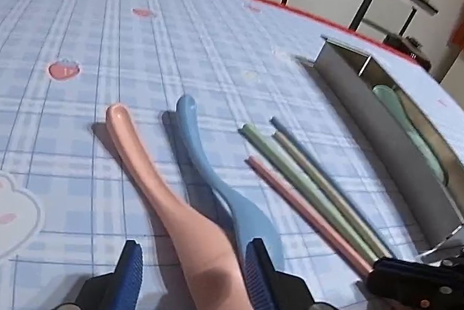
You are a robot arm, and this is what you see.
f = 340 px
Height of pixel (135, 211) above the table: 0.0 centimetres
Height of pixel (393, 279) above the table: 1.9 centimetres
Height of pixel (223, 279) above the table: 1.7 centimetres
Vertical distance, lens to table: 13.8 centimetres
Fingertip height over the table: 2.5 centimetres
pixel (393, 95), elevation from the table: 2.8 centimetres
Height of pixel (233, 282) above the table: 1.8 centimetres
